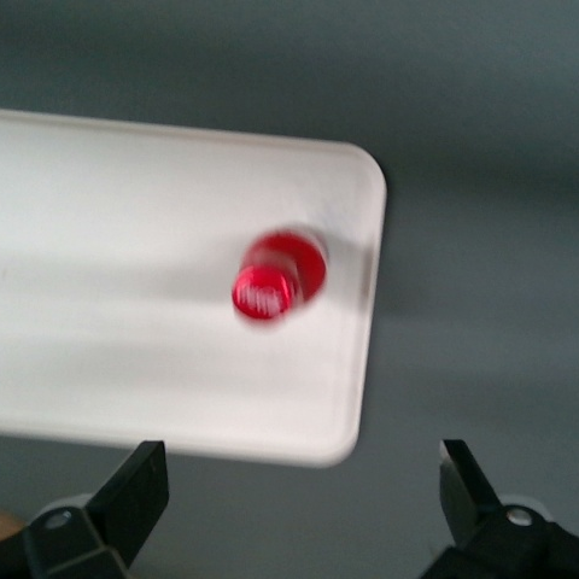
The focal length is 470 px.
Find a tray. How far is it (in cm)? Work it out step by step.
Position in the image: (82, 267)
Opposite edges: (131, 446), (163, 127)
Size in the image = √((163 - 131)² + (446 - 127)²) = 321 px
Real size ≈ 27.7 cm
Depth = focal length · real size / size in the image = 470 · 27.7 / 321 = 40.6 cm
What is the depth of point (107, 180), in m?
0.373
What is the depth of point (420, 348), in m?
0.399
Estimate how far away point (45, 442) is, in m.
0.413
